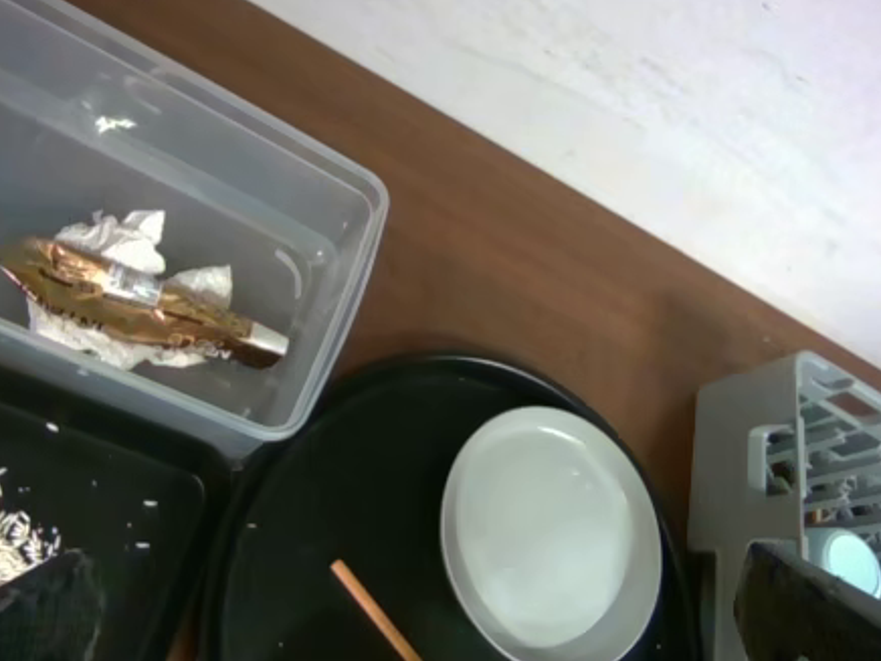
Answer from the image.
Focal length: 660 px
Measured from the camera, the wooden chopstick at pixel <346, 575> is 419 millimeters away.
The Euclidean distance from the gripper fingertips to the gold-brown wrapper at pixel <85, 288> is 336 millimeters.
The distance from the camera to the shallow black tray at pixel <336, 500> is 436 millimeters.
I need to move sideways to line up with the shallow black tray at pixel <336, 500>, and the move is 60 millimeters left.
